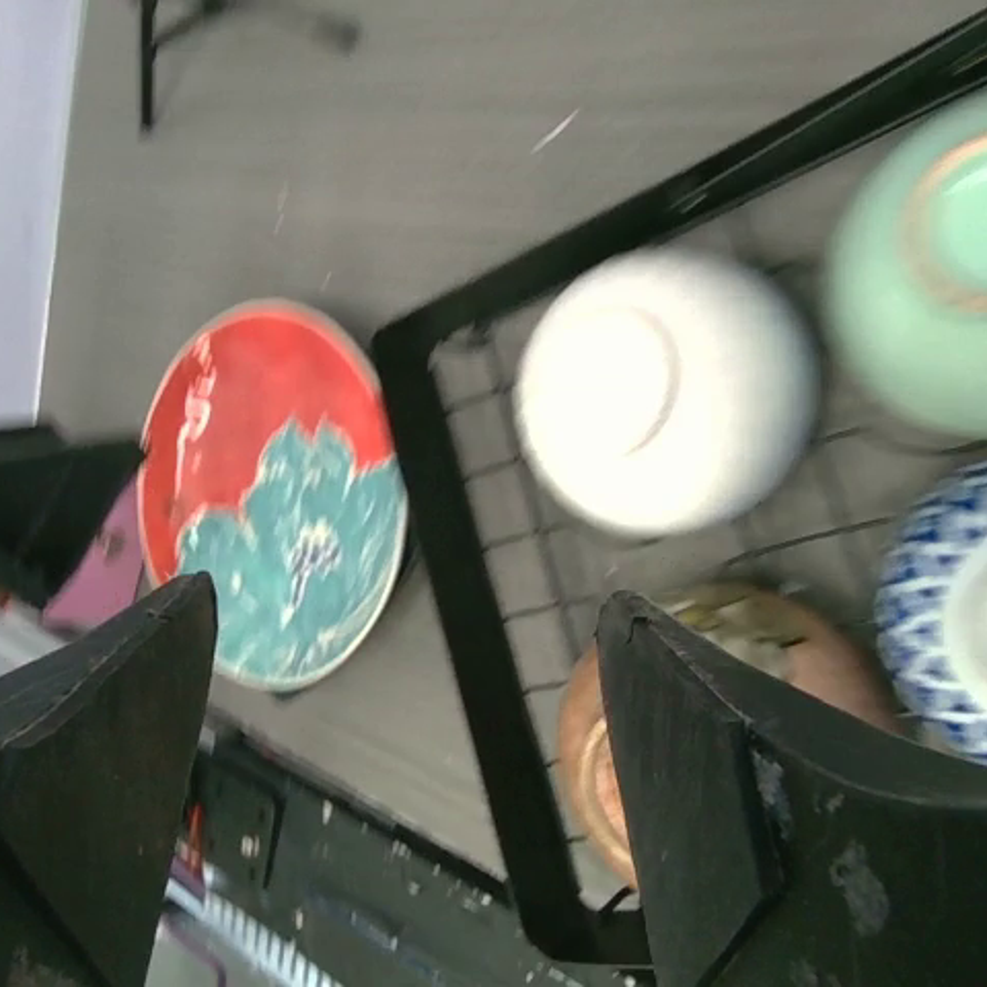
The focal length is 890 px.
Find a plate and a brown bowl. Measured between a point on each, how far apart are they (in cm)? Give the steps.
Plate: at (272, 508), depth ~ 52.2 cm
Brown bowl: at (751, 622), depth ~ 31.6 cm
Difference across the image ~ 20.8 cm
Depth difference = 52.2 - 31.6 = 20.6 cm
Distance = sqrt(difference across the image**2 + depth difference**2) = sqrt(20.8**2 + 20.6**2) = 29.3 cm
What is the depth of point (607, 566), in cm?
41.3
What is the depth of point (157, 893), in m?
0.119
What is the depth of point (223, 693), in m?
0.584
